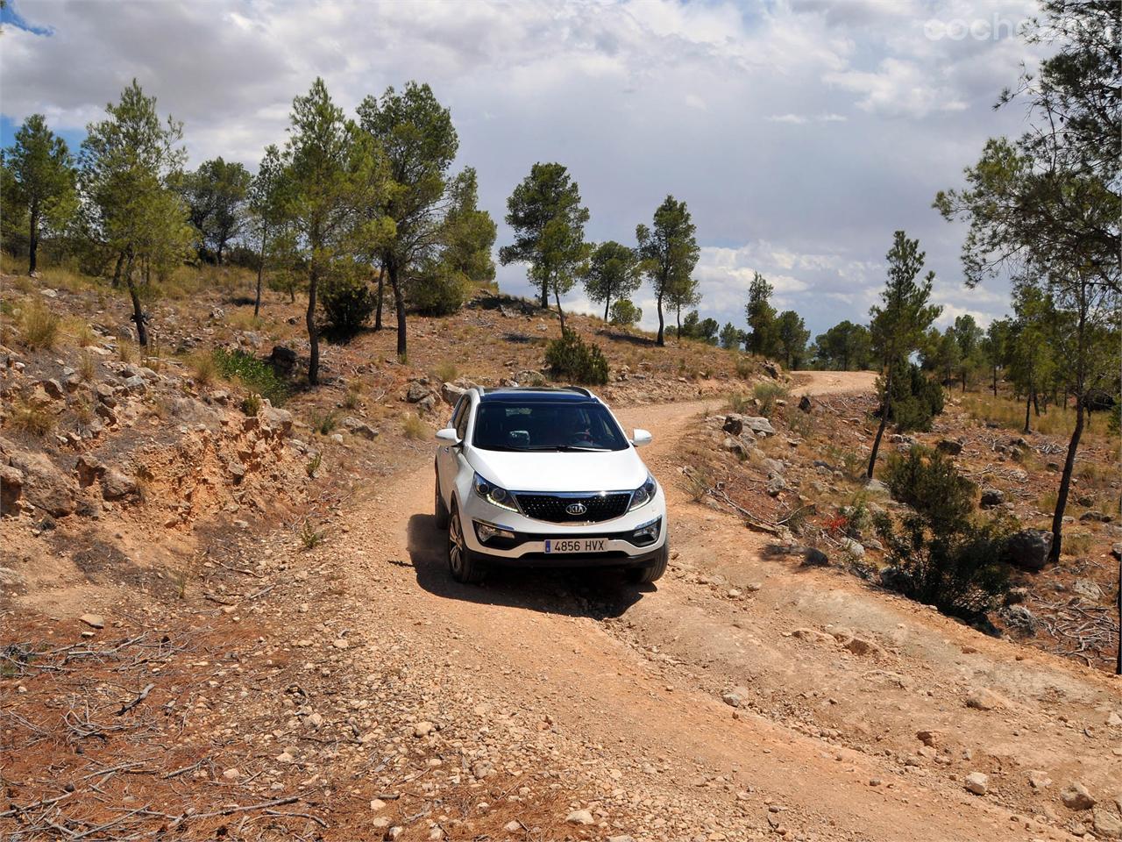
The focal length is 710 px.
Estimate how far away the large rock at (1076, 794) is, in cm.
418.0
